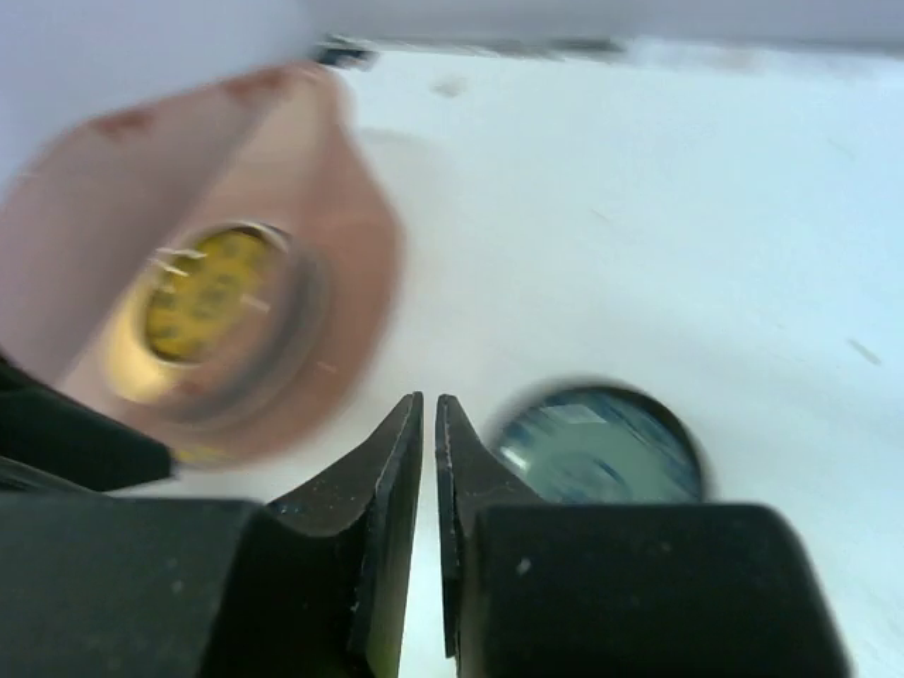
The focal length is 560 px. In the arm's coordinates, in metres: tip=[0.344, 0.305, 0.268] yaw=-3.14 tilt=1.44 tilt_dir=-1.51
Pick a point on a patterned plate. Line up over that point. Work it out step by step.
Patterned plate: at (601, 445)
Spot straight below the gripper: (593, 559)
Gap right in the picture: about 0.014 m
Gap up in the picture: about 0.070 m
Picture right, in the arm's axes = (cos(yaw), sin(yaw)) = (cos(-3.14), sin(-3.14)) = (-1.000, -0.002)
Picture up, in the arm's axes = (-sin(yaw), cos(yaw)) = (0.002, -1.000)
Move = gap right * picture right + gap up * picture up = 0.014 * (-1.000, -0.002) + 0.070 * (0.002, -1.000) = (-0.014, -0.070) m
Goal = tip + move = (0.344, 0.305) + (-0.014, -0.070) = (0.330, 0.235) m
Distance to move = sqrt((-0.014)^2 + (-0.070)^2) = 0.071 m
Lined up before moving (within 0.02 m)? 0.071 >= 0.02, so no
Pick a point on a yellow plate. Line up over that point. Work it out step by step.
Yellow plate: at (204, 294)
Spot straight below the gripper: (593, 559)
Gap right in the picture: about -0.324 m
Gap up in the picture: about 0.247 m
Picture right, in the arm's axes = (cos(yaw), sin(yaw)) = (cos(-3.14), sin(-3.14)) = (-1.000, -0.002)
Picture up, in the arm's axes = (-sin(yaw), cos(yaw)) = (0.002, -1.000)
Move = gap right * picture right + gap up * picture up = -0.324 * (-1.000, -0.002) + 0.247 * (0.002, -1.000) = (0.324, -0.246) m
Goal = tip + move = (0.344, 0.305) + (0.324, -0.246) = (0.668, 0.059) m
Distance to move = sqrt(0.324^2 + (-0.246)^2) = 0.407 m
Lined up before moving (within 0.02 m)? 0.407 >= 0.02, so no
